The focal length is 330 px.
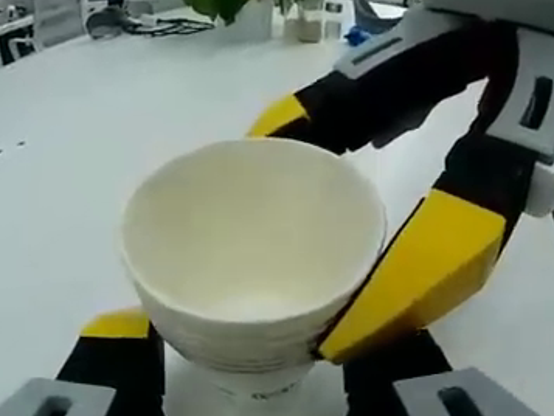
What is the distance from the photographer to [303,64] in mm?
551

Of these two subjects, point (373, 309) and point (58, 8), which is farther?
point (58, 8)

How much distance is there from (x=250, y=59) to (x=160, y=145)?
0.329 meters

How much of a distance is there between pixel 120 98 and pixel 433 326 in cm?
47.0

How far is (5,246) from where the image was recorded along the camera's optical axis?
0.663ft

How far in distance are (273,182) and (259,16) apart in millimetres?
704

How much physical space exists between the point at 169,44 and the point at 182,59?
0.160 m

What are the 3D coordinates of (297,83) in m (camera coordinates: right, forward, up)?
(0.033, 0.472, 0.188)

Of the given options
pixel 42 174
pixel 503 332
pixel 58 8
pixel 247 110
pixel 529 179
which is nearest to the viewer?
pixel 529 179

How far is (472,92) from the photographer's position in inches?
19.25

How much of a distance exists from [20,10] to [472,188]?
4.325 m

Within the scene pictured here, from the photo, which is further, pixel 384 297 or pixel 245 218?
pixel 245 218

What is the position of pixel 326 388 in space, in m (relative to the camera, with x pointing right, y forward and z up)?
(0.028, 0.155, -0.097)

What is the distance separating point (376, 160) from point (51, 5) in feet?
7.719

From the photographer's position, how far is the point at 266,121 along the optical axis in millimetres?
128

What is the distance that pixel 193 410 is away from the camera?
0.465ft

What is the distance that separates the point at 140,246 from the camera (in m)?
0.080

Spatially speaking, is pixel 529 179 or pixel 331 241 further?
pixel 331 241

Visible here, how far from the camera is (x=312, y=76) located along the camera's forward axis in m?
0.496

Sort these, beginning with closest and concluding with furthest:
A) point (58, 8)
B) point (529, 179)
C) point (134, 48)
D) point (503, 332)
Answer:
point (529, 179)
point (503, 332)
point (134, 48)
point (58, 8)

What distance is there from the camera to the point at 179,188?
0.097 metres

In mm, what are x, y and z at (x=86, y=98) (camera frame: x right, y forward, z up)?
(-295, 425, 160)

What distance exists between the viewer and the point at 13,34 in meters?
1.748
